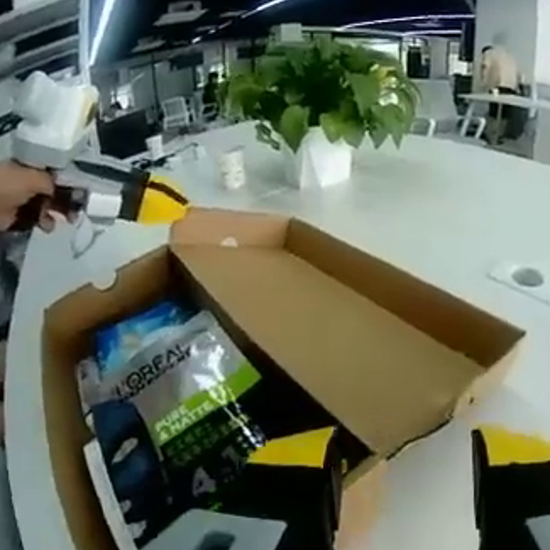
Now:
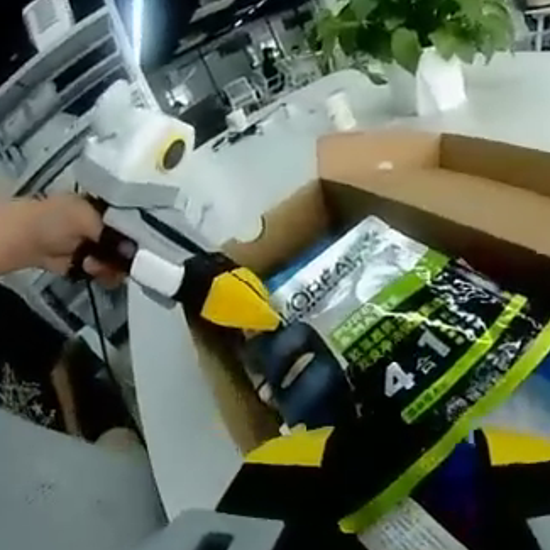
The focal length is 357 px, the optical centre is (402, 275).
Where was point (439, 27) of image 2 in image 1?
[332, 109]
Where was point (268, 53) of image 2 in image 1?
[213, 78]
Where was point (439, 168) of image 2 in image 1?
[281, 249]
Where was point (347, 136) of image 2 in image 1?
[204, 210]
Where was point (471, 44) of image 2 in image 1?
[362, 129]
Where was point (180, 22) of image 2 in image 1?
[144, 22]
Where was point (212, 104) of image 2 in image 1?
[146, 116]
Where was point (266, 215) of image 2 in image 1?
[120, 270]
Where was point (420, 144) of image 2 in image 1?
[269, 226]
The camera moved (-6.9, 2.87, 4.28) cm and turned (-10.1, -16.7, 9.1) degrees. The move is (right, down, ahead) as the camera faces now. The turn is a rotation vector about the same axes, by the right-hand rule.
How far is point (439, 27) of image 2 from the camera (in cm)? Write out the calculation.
Match in image 1: (332, 109)
Lens distortion: too large to triangulate
Depth by eye: about 46.2 cm
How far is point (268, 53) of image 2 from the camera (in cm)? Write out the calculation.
Match in image 1: (213, 78)
Lens distortion: too large to triangulate
Depth by eye: about 509.6 cm
